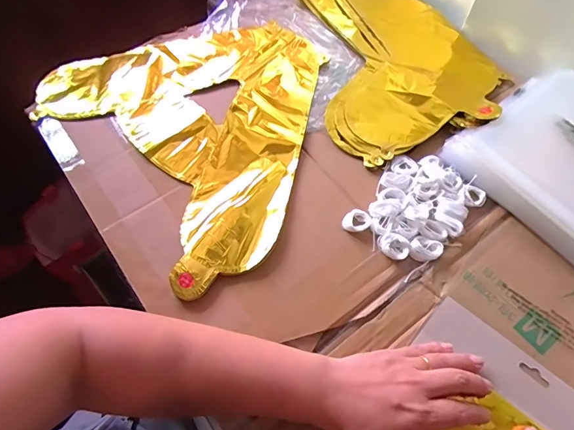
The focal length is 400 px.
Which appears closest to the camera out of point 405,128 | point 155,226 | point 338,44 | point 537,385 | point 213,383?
point 213,383

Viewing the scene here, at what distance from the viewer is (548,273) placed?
0.44 metres

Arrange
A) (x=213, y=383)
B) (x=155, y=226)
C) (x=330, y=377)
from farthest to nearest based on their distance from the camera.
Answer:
(x=155, y=226) > (x=330, y=377) > (x=213, y=383)

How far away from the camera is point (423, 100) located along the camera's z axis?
1.750ft

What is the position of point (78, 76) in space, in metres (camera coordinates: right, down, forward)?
(-0.299, -0.198, 0.561)

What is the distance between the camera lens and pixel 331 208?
18.03 inches

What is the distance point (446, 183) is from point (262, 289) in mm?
242

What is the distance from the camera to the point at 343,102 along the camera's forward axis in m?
0.53

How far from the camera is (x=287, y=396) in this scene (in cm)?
31.0

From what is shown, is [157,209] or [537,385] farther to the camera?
[157,209]

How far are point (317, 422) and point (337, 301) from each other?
0.406 feet

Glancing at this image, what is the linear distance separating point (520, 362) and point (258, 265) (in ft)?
0.86

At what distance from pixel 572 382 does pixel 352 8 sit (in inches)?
22.25

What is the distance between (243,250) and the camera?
42.3 centimetres

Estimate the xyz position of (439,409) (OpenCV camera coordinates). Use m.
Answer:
(0.118, 0.152, 0.319)

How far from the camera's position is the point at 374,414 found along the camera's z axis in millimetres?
317

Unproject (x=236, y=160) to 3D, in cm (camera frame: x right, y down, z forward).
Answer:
(-6.3, -6.5, 48.4)

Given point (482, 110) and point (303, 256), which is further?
point (482, 110)

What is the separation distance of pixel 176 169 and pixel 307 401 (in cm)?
30.0

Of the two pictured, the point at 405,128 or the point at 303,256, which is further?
the point at 405,128

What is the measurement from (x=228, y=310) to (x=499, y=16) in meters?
0.54

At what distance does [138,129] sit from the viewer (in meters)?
0.51

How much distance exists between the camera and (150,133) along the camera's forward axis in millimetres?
511
